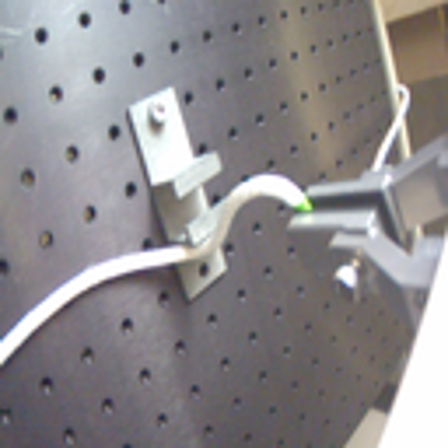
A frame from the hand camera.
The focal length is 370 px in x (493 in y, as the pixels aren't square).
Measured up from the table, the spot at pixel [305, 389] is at 0.000 m.
